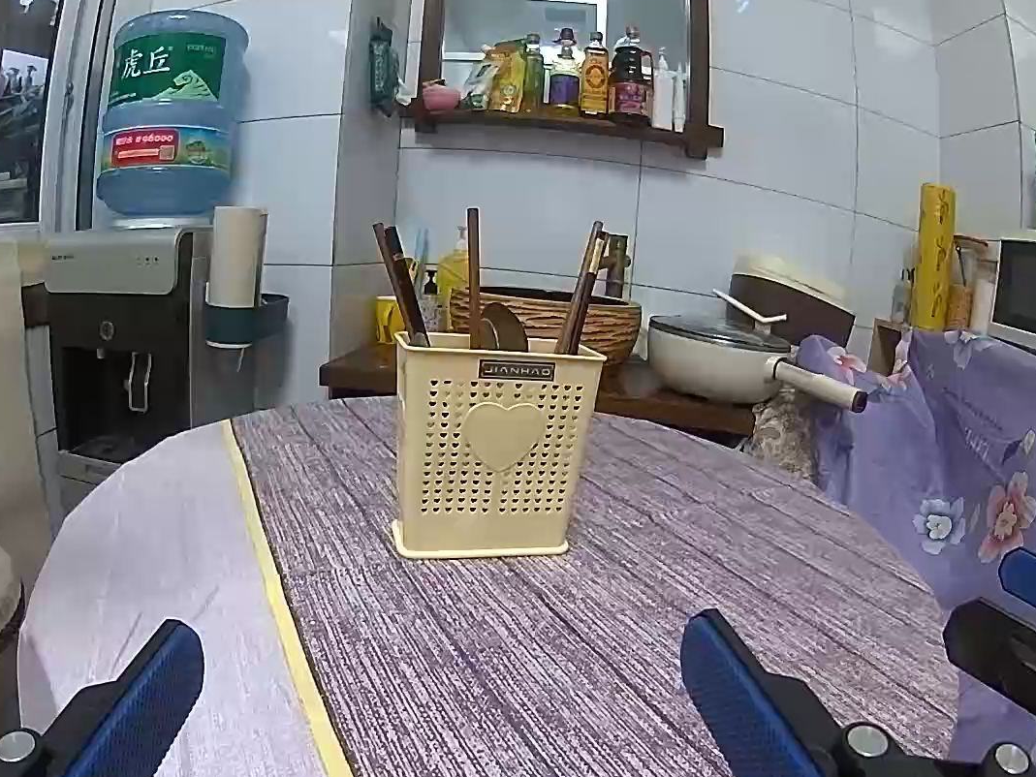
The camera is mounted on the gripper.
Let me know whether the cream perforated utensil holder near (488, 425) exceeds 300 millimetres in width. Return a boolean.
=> False
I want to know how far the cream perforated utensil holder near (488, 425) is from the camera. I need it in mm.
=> The cream perforated utensil holder near (488, 425) sits about 402 millimetres away.
